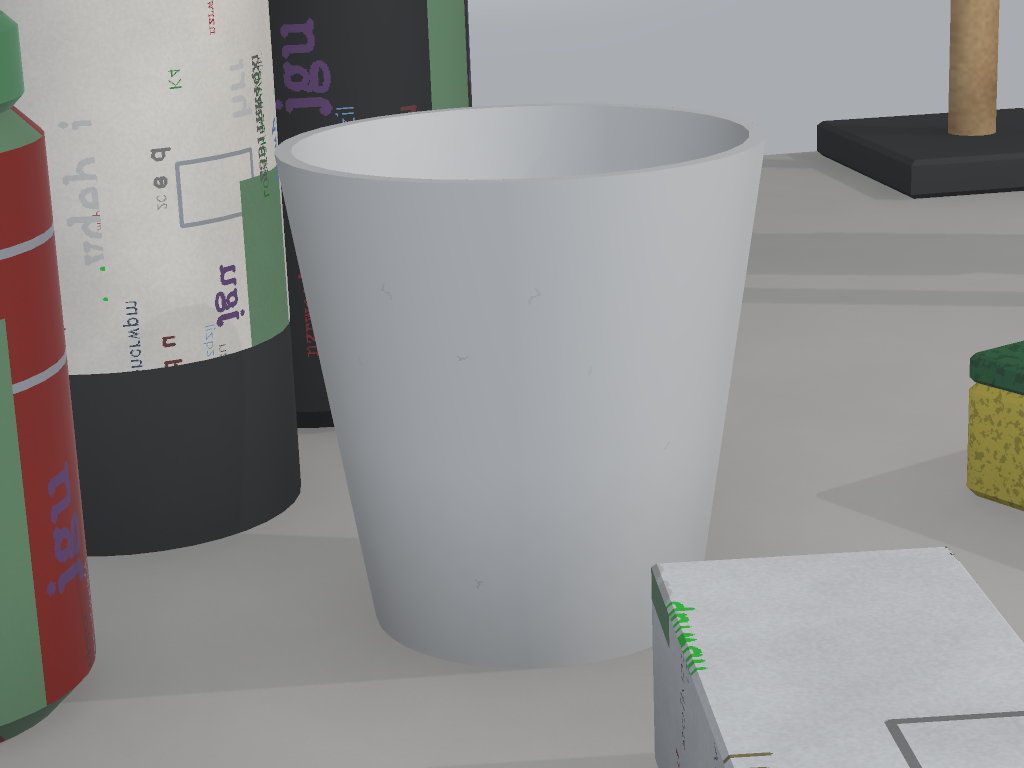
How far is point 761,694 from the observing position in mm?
270

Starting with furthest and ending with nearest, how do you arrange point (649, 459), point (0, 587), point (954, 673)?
point (649, 459) → point (0, 587) → point (954, 673)

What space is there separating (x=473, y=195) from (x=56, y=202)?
11.7 centimetres

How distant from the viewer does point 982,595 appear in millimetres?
300

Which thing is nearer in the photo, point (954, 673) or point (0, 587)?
point (954, 673)

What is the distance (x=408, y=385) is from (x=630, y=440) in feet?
0.130

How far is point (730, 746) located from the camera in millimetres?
255

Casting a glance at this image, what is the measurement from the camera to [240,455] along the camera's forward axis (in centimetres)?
43.7

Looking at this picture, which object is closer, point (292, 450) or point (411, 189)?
point (411, 189)

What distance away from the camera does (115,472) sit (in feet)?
1.392

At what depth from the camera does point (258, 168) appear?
43.1 cm

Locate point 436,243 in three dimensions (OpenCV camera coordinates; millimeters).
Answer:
(-12, -23, 334)

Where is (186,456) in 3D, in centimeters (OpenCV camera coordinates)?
(-6.9, 1.5, 42.8)

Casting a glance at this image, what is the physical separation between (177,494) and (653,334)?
0.131 m

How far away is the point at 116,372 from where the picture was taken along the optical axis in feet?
1.373

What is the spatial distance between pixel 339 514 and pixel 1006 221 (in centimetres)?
36.3

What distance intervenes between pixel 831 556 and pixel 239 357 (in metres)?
0.161

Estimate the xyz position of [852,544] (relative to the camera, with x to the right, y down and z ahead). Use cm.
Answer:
(7.0, 3.3, 42.0)

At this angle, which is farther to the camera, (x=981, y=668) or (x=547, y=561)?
(x=547, y=561)

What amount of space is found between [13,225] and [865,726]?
15.7 cm

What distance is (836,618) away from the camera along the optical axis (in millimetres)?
294

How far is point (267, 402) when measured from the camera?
17.42 inches

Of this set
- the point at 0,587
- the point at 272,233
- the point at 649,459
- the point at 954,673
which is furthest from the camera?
the point at 272,233
